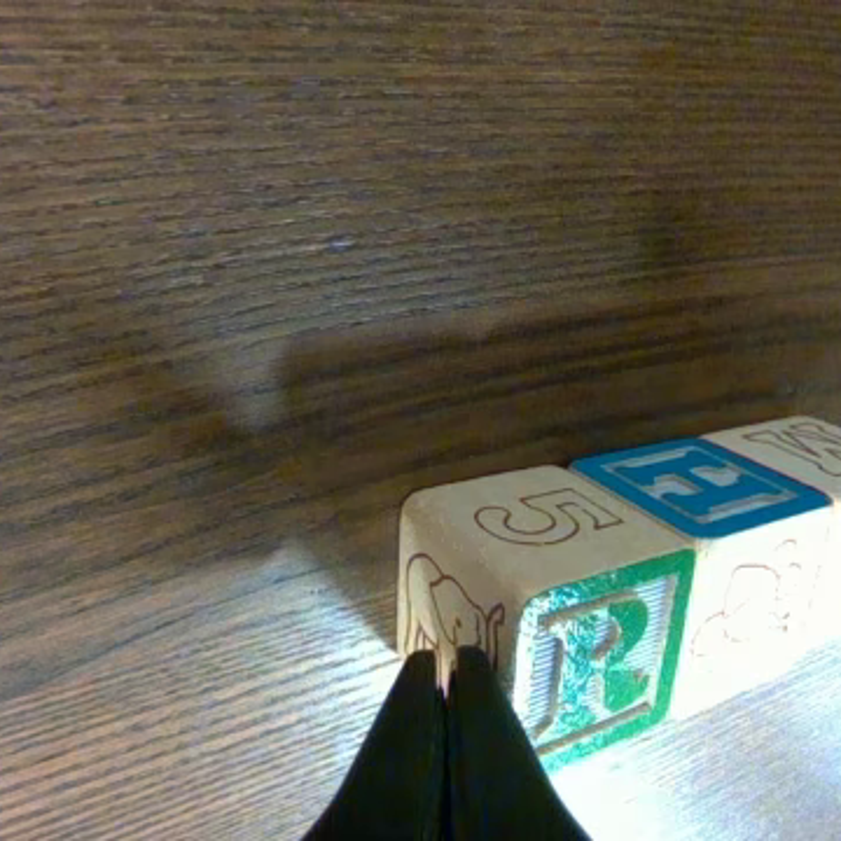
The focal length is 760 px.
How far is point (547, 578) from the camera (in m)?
0.093
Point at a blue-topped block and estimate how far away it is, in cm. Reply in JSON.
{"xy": [687, 480], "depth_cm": 12.1}
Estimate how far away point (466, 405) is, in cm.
11.3
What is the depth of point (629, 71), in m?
0.109
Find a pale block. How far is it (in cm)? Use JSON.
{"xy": [547, 573], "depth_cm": 9.4}
